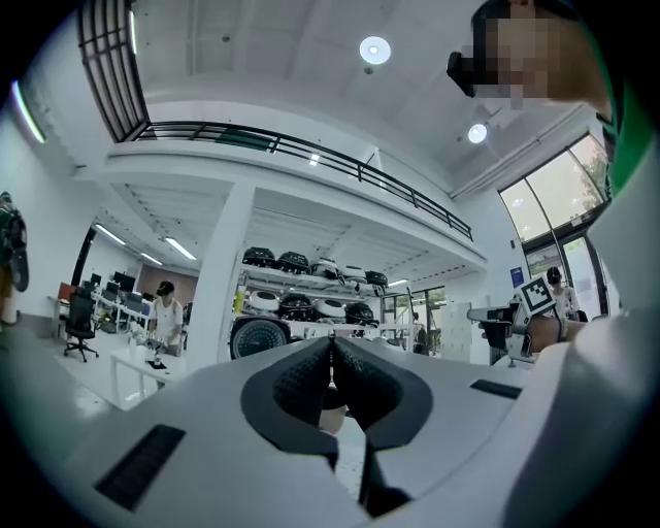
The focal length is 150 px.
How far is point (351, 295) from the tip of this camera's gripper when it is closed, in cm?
222.3

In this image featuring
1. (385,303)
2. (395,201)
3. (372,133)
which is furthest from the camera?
(385,303)

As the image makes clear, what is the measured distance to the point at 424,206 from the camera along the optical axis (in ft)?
9.567

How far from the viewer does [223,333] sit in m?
1.050

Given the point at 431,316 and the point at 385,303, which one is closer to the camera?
the point at 431,316

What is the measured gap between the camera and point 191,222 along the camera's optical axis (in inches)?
95.10

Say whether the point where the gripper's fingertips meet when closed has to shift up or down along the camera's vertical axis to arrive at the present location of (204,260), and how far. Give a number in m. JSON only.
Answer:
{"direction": "up", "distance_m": 0.075}

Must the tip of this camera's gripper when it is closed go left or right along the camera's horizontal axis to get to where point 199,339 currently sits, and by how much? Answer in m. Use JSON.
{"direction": "left", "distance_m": 0.972}

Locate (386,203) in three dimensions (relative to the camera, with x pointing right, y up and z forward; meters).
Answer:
(0.747, 0.789, 1.937)

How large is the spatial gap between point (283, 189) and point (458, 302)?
5112 mm

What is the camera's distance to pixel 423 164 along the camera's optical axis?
3537 millimetres

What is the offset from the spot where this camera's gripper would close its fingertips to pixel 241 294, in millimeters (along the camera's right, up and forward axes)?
(-759, -215, 1113)

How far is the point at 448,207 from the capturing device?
390.4 cm

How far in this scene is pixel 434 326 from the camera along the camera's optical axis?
14.442ft

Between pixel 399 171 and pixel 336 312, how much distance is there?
370.0cm

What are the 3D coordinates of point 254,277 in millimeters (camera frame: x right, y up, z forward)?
(-907, -179, 1769)

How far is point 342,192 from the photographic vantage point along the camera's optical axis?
1.788 metres

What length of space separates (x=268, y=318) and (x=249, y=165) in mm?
1630

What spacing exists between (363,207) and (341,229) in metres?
0.783

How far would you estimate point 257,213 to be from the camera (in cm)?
224.9

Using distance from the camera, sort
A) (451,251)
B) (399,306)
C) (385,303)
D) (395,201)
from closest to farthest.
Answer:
(395,201), (451,251), (399,306), (385,303)

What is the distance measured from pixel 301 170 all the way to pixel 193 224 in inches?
102.30

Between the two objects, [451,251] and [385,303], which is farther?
[385,303]

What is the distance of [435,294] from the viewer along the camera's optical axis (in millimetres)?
4713

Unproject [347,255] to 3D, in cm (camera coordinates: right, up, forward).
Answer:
(39.5, 18.1, 357.6)

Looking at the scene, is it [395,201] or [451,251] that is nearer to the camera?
[395,201]

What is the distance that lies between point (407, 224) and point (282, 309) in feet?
6.584
